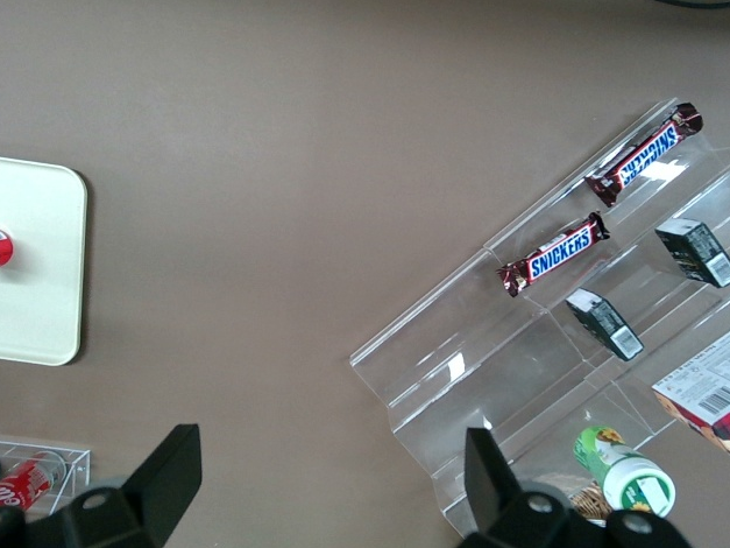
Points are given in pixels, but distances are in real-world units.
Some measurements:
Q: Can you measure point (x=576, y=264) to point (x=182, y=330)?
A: Approximately 51.3 cm
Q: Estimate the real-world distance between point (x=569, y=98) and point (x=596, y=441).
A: Approximately 39.6 cm
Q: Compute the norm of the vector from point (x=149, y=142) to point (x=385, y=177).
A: Approximately 30.0 cm
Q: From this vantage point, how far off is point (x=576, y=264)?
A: Approximately 56.6 cm
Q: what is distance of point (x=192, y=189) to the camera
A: Approximately 59.4 cm
